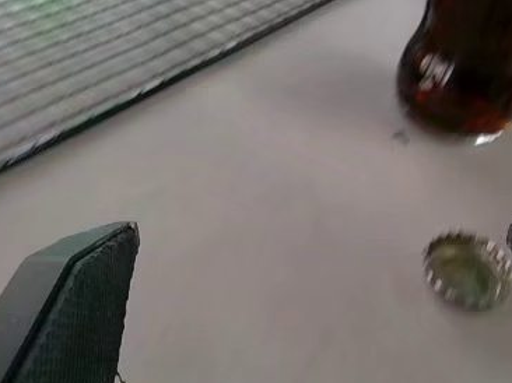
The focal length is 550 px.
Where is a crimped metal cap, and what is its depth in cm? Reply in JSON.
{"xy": [469, 270], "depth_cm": 17.2}
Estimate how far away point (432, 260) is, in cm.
17.3
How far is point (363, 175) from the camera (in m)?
0.199
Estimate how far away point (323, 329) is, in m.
0.151
